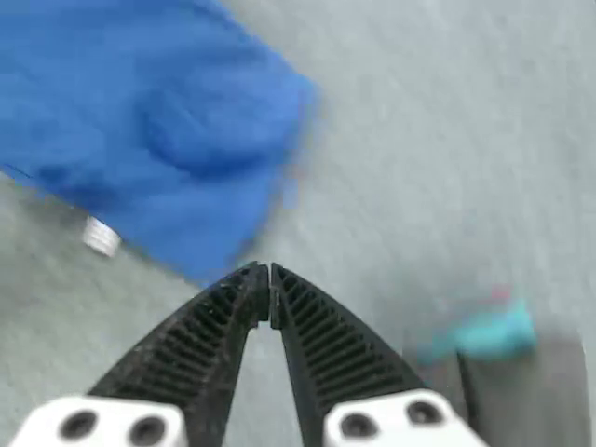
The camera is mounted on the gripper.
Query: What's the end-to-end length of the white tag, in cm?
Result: 2.1 centimetres or so.
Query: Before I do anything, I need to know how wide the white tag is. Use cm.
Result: Close to 1.5 centimetres.
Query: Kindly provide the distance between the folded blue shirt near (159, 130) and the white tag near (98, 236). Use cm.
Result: 7.1 centimetres
